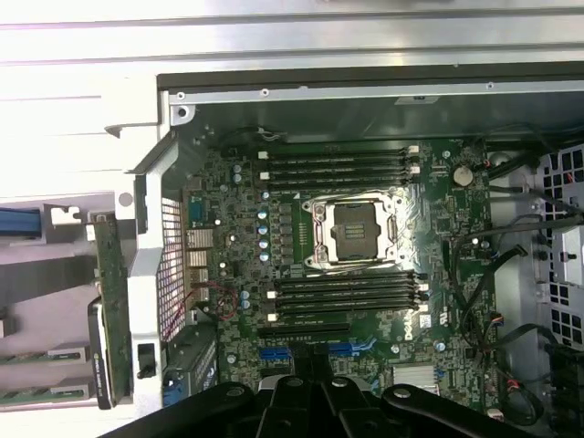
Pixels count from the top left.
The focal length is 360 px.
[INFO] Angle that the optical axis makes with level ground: 86°
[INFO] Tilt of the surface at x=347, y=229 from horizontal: 3°
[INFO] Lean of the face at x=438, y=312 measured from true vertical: 87°
